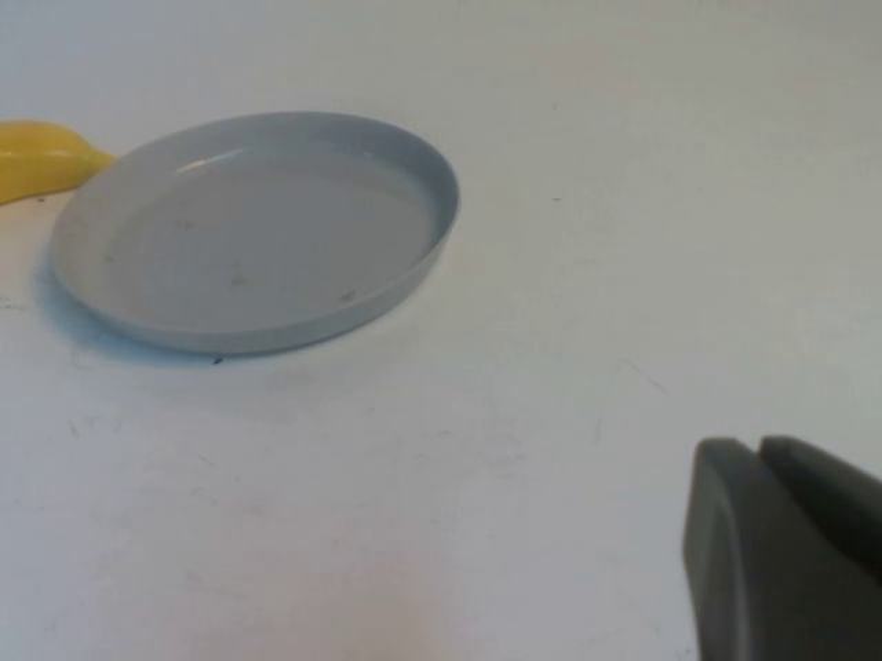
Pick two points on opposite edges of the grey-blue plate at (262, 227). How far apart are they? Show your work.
True span: about 19.1 cm
Opposite edges: (50, 257), (457, 212)
Apparent span = sqrt((457 - 50)^2 + (257 - 212)^2) = 409 px
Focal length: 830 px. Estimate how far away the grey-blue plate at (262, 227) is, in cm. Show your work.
Depth = focal length * true span / apparent span = 830 * 19.1 / 409 = 38.8 cm
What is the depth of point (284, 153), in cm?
47.2
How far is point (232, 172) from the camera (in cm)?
46.1
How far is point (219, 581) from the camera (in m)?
0.27
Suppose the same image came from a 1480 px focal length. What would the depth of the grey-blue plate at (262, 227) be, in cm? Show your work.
Depth = focal length * true span / apparent span = 1480 * 19.1 / 409 = 69.1 cm
